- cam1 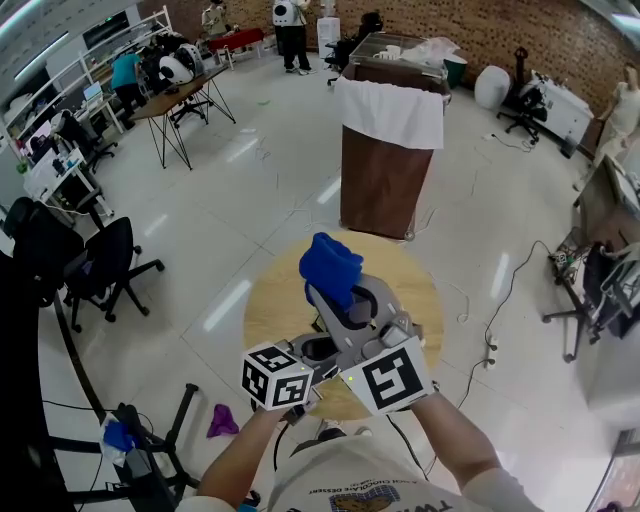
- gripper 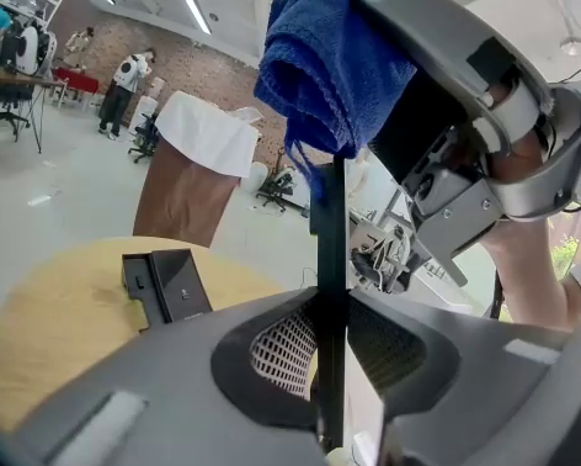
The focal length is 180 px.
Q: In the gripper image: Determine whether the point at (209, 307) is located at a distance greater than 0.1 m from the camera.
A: Yes
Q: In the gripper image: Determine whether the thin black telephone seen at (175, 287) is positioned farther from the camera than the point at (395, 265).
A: No
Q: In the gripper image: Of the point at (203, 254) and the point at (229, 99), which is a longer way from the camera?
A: point at (229, 99)
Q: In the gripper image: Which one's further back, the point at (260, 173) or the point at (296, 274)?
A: point at (260, 173)
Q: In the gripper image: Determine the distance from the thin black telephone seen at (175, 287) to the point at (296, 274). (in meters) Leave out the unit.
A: 1.90
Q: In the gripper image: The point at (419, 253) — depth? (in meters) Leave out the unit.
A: 1.44
